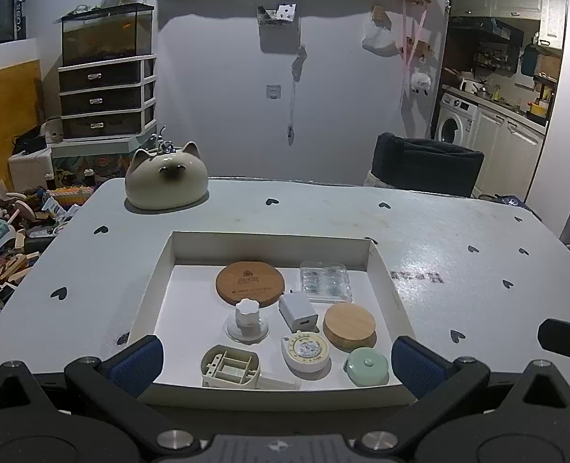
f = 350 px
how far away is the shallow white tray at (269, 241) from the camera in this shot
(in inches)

20.9 inches.

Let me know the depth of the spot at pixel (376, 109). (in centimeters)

132.0 centimeters.

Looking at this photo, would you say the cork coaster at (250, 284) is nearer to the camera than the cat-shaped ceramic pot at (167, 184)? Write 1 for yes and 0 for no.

1

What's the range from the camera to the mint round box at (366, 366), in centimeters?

36.8 centimeters.

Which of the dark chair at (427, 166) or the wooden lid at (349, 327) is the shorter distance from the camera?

The wooden lid.

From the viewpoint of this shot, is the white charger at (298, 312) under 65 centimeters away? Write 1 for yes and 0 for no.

1

